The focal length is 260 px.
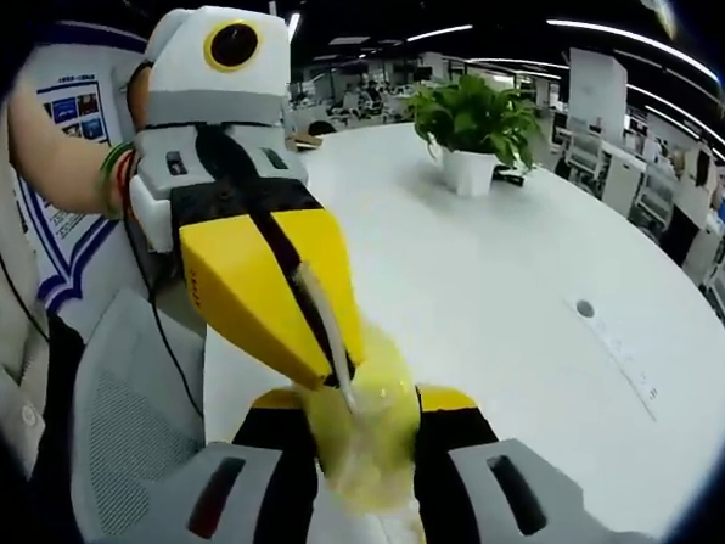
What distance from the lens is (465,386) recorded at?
0.27m

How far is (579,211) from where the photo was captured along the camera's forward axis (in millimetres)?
551

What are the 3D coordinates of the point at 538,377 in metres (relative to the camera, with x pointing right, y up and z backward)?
(0.225, -0.136, -0.252)

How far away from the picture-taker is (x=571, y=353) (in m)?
0.26

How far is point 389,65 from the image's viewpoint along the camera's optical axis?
4.42 metres

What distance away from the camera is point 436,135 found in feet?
1.91

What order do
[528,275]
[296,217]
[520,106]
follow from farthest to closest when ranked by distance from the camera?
1. [520,106]
2. [528,275]
3. [296,217]

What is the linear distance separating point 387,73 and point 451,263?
20.140ft

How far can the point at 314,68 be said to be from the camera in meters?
4.51

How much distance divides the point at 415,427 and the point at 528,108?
69.1cm

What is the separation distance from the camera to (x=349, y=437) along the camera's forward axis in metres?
0.06

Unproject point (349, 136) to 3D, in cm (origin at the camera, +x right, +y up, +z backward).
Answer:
(-7.7, 80.1, -137.3)

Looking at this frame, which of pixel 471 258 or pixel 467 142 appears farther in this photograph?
pixel 467 142

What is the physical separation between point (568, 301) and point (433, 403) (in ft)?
1.34

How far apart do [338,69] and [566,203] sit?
613.3 cm

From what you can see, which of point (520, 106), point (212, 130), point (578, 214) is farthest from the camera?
point (578, 214)

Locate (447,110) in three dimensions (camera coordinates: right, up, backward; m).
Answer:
(0.199, 0.383, -0.495)

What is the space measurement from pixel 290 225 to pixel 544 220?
66.7 cm

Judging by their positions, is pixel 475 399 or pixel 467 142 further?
pixel 467 142

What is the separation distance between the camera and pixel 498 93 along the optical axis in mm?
421

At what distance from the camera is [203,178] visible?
0.225 feet

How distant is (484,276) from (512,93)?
458 millimetres

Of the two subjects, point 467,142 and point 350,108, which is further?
point 350,108
